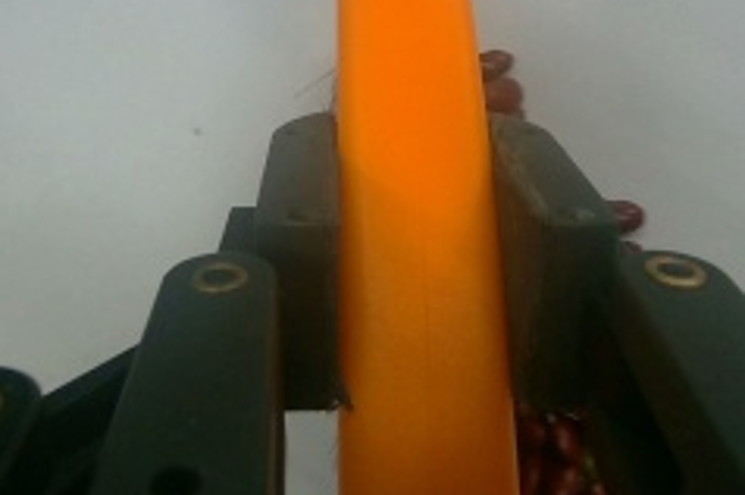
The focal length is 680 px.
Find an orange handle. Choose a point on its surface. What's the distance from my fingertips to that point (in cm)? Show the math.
Where the fingertips would meet: at (409, 230), depth ≈ 11.2 cm
Orange handle: at (427, 474), depth ≈ 7.8 cm
Forward = object depth - fingertip depth = 7.8 - 11.2 = -3.4 cm
Right of the fingertips ≈ -0.1 cm
Down from the fingertips ≈ 2.6 cm
Total distance = √(forward² + right² + down²) = √((-3.4)² + (-0.1)² + 2.6²) = 4.3 cm
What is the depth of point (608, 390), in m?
0.075
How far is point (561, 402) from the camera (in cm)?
8.3
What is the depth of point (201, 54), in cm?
19.0
